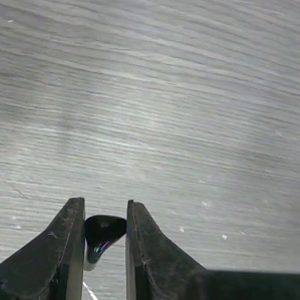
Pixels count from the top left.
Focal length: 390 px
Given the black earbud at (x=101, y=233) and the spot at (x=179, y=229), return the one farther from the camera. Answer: The spot at (x=179, y=229), I'd say.
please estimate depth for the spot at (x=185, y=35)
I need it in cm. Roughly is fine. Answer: Maybe 21 centimetres.
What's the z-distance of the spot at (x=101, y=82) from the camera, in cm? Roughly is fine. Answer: Maybe 20 centimetres.
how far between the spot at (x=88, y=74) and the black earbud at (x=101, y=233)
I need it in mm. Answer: Looks like 90 millimetres.
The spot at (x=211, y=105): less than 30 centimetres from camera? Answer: Yes
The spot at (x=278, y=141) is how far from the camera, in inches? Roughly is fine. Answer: I'd estimate 10 inches.
